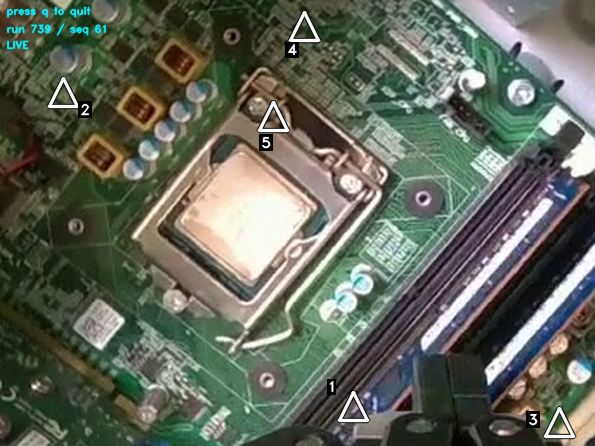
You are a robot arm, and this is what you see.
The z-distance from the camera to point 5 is 20.4 centimeters.
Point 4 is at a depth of 20.1 centimeters.
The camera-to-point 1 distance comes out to 21.1 centimeters.
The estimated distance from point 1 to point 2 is 12.8 centimeters.
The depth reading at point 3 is 22.2 centimeters.
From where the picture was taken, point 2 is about 21.3 centimeters away.
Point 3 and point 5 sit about 13.6 centimeters from each other.
